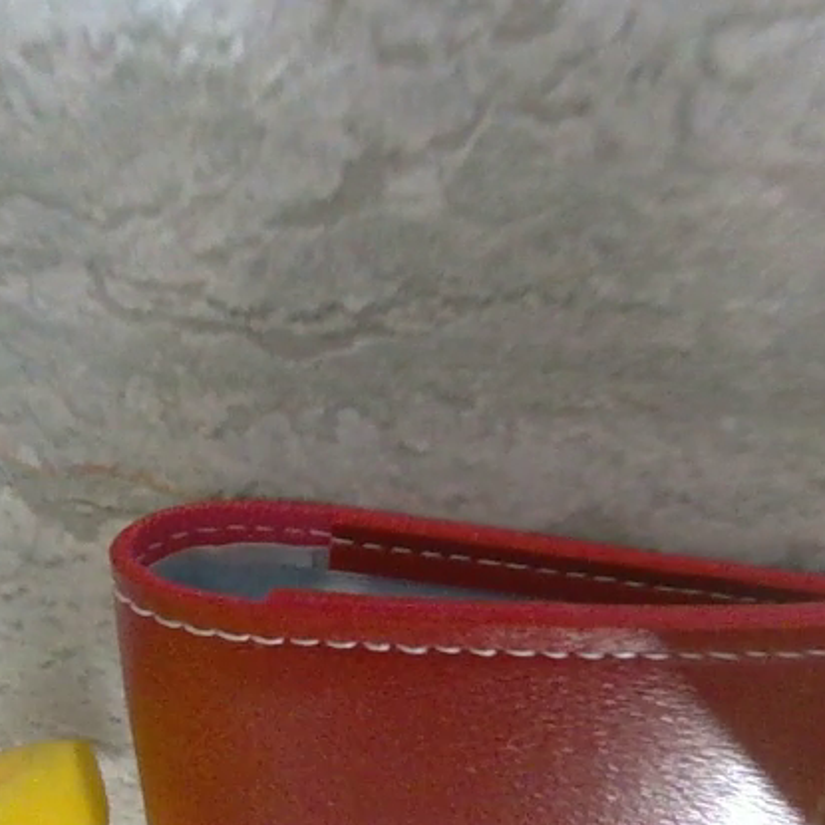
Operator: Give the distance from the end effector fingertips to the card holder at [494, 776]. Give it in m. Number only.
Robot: 0.020
